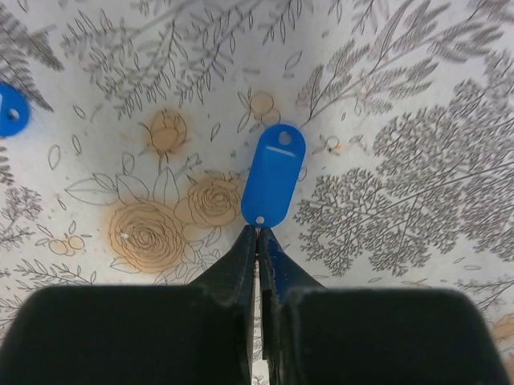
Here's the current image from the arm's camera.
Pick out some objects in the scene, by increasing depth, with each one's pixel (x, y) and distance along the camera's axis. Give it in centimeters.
1. blue plastic tag: [14, 110]; 13.7 cm
2. blue plastic tag: [278, 159]; 14.1 cm

